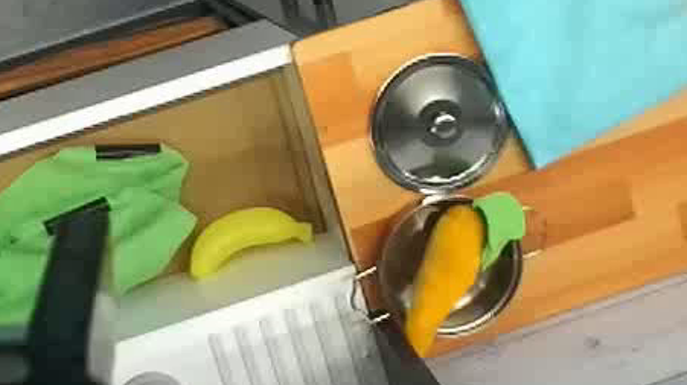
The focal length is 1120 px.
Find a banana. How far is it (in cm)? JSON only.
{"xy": [246, 241], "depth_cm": 84.6}
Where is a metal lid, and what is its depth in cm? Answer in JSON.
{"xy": [442, 122], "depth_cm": 76.1}
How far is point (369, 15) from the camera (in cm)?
74.9
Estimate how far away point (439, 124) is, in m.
0.761
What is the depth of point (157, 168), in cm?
82.4
